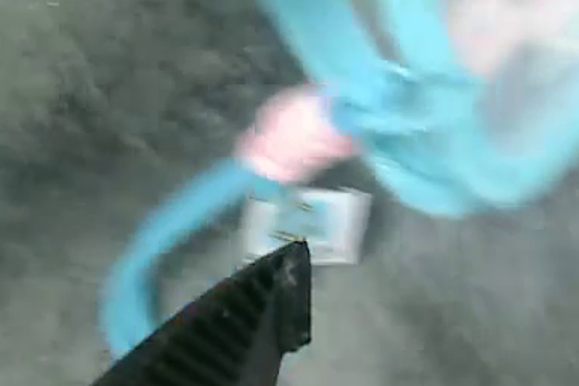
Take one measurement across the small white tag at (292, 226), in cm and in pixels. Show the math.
True size ≈ 3.8 cm
Edges: (242, 225), (365, 228)
Size in the image = sqrt((365 - 242)^2 + (228 - 225)^2) = 123 px
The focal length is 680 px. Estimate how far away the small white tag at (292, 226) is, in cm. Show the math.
Distance from the camera = focal length * true size / size in the image = 680 * 3.8 / 123 = 21.0 cm
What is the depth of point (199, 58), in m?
0.205
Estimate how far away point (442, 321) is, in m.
0.214
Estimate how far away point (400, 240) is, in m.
0.213
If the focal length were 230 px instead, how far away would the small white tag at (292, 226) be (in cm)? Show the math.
Distance from the camera = focal length * true size / size in the image = 230 * 3.8 / 123 = 7.1 cm
